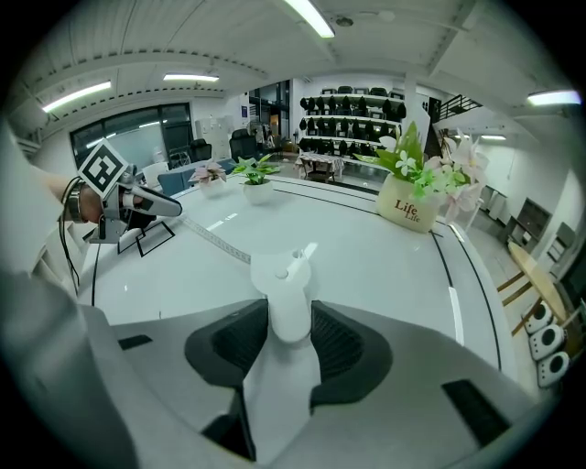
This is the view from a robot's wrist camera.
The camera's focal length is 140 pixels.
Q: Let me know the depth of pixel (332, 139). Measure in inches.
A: 94.7
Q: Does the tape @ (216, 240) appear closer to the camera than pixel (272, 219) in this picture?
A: yes
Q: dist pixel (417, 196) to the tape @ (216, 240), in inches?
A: 11.5
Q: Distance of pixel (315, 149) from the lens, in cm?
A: 275.4
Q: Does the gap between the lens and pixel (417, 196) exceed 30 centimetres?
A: no
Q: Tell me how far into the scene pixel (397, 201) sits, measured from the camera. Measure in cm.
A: 20.5
